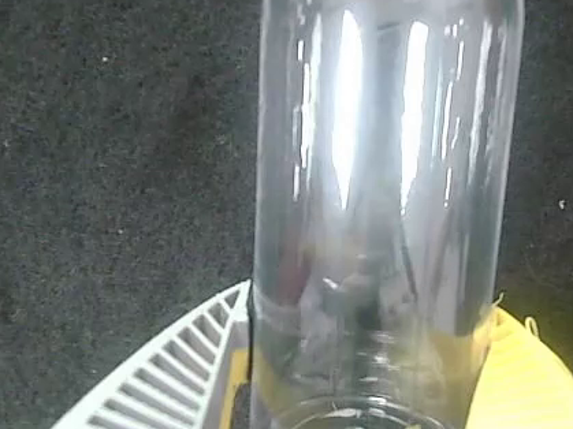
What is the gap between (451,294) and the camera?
10.2 centimetres

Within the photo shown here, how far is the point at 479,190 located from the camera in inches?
4.01

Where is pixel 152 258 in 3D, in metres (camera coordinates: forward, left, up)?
(0.149, 0.031, -0.010)

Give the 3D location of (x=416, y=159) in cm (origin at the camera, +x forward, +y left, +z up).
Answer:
(9.8, -2.1, 0.9)

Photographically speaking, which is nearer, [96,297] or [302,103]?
[302,103]

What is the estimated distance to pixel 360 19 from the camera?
9.5 cm

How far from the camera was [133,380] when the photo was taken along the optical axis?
101 millimetres

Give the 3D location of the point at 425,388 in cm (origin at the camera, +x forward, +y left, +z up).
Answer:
(10.3, -2.3, -2.9)

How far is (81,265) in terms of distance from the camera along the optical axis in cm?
15.3

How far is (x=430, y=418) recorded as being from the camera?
4.09 inches

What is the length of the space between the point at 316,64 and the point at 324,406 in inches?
2.27

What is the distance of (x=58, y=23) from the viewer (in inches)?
6.07

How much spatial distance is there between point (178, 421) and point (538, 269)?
8.1 cm

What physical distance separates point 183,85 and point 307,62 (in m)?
0.05

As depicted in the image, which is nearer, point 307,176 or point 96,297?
point 307,176

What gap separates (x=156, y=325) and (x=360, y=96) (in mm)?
81

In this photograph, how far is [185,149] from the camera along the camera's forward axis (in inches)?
5.80

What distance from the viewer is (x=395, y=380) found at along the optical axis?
0.340ft

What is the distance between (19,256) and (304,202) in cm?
8.6

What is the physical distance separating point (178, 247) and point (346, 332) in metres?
0.06

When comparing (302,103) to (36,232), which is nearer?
(302,103)
